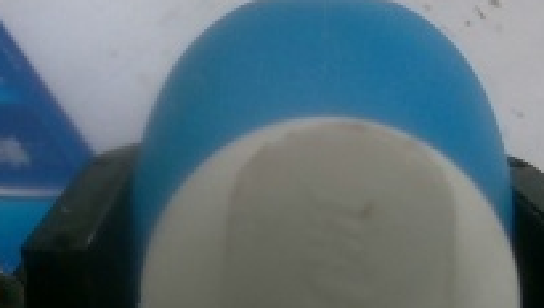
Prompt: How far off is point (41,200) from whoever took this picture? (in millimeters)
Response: around 280 mm

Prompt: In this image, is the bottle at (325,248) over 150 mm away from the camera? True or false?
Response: false

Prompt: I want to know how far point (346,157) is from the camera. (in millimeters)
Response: around 64 mm

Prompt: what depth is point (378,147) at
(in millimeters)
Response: around 64 mm

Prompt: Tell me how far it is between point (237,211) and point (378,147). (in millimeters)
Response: around 17 mm

